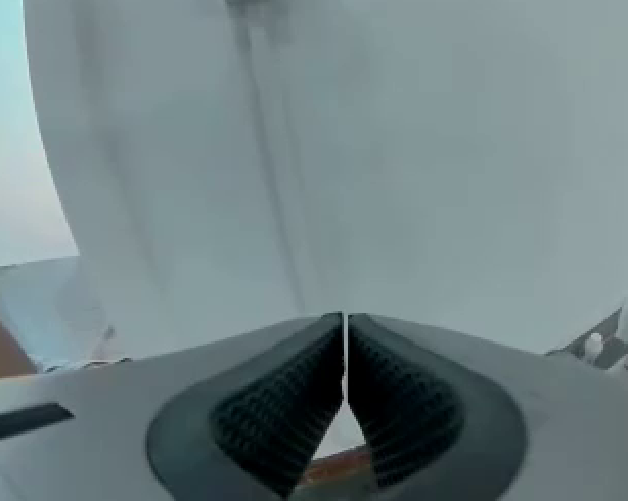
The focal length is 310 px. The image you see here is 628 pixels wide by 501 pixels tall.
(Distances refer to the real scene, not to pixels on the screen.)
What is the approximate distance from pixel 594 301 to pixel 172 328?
1.20m

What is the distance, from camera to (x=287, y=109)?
1.426 ft

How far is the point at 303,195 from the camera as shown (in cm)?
50.5

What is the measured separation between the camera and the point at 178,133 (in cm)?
43.3

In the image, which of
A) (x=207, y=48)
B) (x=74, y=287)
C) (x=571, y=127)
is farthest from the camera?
(x=74, y=287)

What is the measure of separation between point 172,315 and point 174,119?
36.0cm

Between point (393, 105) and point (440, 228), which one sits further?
point (440, 228)

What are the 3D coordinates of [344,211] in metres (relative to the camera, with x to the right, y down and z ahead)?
(0.053, -0.066, 0.531)

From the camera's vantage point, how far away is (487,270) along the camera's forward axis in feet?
2.15

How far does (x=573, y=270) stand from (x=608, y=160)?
330mm

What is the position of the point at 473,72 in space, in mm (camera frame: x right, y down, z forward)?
(288, -307, 442)

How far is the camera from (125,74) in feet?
1.25

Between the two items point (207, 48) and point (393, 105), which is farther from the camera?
point (393, 105)

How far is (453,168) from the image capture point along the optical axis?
525 millimetres

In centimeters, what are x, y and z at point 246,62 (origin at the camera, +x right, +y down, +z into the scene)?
(-10.7, -27.0, 39.4)

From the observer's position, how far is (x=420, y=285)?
0.64 m

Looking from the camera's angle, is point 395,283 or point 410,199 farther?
point 395,283

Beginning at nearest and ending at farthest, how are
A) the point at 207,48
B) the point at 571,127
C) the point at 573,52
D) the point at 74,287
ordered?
the point at 207,48
the point at 573,52
the point at 571,127
the point at 74,287

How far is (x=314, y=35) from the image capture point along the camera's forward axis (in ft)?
1.26

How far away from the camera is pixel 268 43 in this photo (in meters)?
0.38

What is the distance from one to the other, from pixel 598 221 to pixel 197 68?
1050 mm

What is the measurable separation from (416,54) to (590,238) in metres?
0.75

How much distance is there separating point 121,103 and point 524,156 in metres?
0.76
